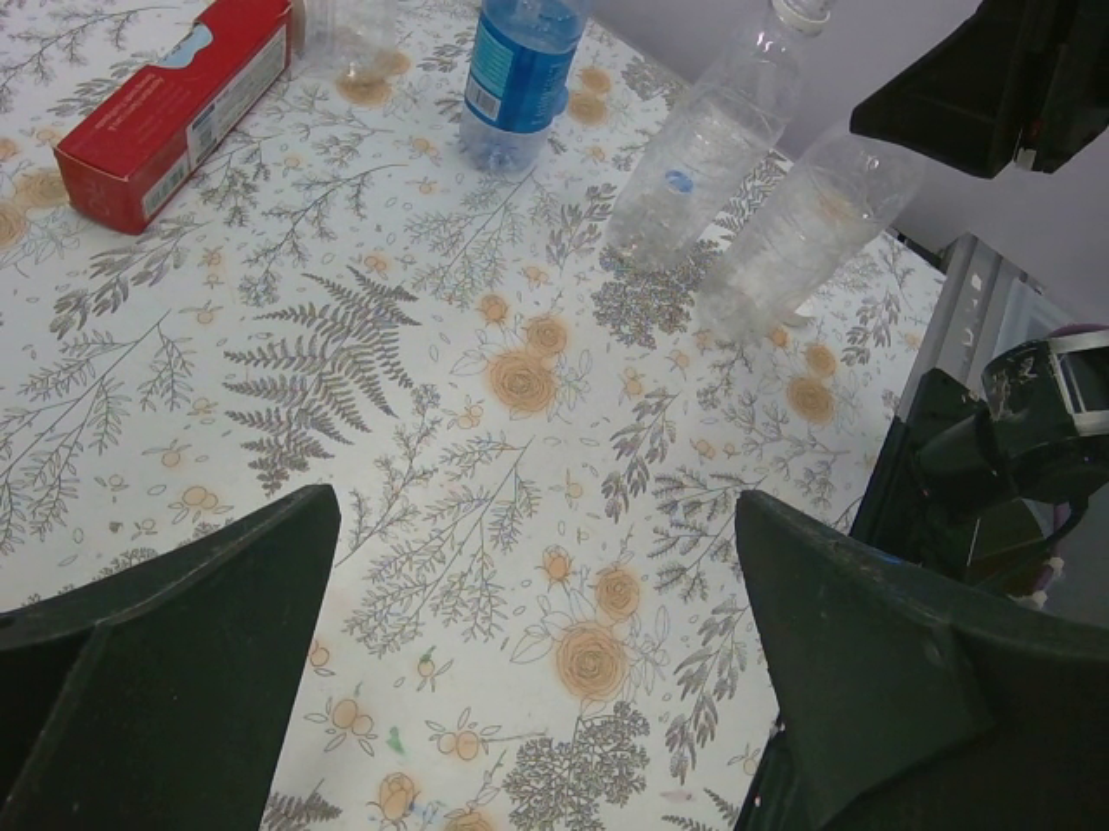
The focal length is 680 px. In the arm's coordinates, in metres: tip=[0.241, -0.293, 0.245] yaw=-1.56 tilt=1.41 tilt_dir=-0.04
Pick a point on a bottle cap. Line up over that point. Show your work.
Bottle cap: pixel (810, 26)
Going straight down, the gripper lands at: (402, 673)
Offset right in the image ≈ 0.151 m
Offset up in the image ≈ 0.292 m
Image right, in the arm's axes = (cos(yaw), sin(yaw)) = (cos(-1.56), sin(-1.56)) = (0.011, -1.000)
Image up, in the arm's axes = (-sin(yaw), cos(yaw)) = (1.000, 0.011)
Move = offset right · image right + offset up · image up = 0.151 · (0.011, -1.000) + 0.292 · (1.000, 0.011) = (0.294, -0.148) m
New position = tip + move = (0.241, -0.293) + (0.294, -0.148) = (0.535, -0.441) m
Length of the move = √(0.294² + (-0.148)²) = 0.329 m
Lined up before moving (within 0.02 m)? 0.329 ≥ 0.02, so no
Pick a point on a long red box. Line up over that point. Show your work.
Long red box: pixel (129, 156)
Going straight down, the gripper lands at: (402, 673)
Offset right in the image ≈ -0.181 m
Offset up in the image ≈ 0.246 m
Image right, in the arm's axes = (cos(yaw), sin(yaw)) = (cos(-1.56), sin(-1.56)) = (0.011, -1.000)
Image up, in the arm's axes = (-sin(yaw), cos(yaw)) = (1.000, 0.011)
Move = offset right · image right + offset up · image up = -0.181 · (0.011, -1.000) + 0.246 · (1.000, 0.011) = (0.244, 0.184) m
New position = tip + move = (0.241, -0.293) + (0.244, 0.184) = (0.485, -0.109) m
Length of the move = √(0.244² + 0.184²) = 0.306 m
Lined up before moving (within 0.02 m)? 0.306 ≥ 0.02, so no
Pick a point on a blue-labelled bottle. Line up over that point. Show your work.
Blue-labelled bottle: pixel (525, 44)
Going straight down, the gripper lands at: (402, 673)
Offset right in the image ≈ 0.022 m
Offset up in the image ≈ 0.342 m
Image right, in the arm's axes = (cos(yaw), sin(yaw)) = (cos(-1.56), sin(-1.56)) = (0.011, -1.000)
Image up, in the arm's axes = (-sin(yaw), cos(yaw)) = (1.000, 0.011)
Move = offset right · image right + offset up · image up = 0.022 · (0.011, -1.000) + 0.342 · (1.000, 0.011) = (0.342, -0.018) m
New position = tip + move = (0.241, -0.293) + (0.342, -0.018) = (0.583, -0.311) m
Length of the move = √(0.342² + (-0.018)²) = 0.342 m
Lined up before moving (within 0.02 m)? 0.342 ≥ 0.02, so no
